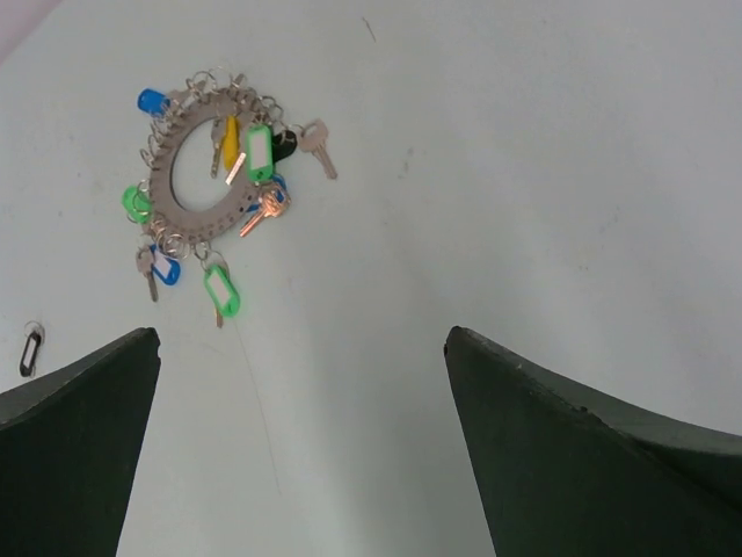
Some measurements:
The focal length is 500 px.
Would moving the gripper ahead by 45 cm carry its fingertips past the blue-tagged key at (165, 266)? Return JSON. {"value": true}
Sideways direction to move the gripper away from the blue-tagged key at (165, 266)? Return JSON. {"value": "right"}
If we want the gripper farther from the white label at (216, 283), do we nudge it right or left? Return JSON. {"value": "right"}
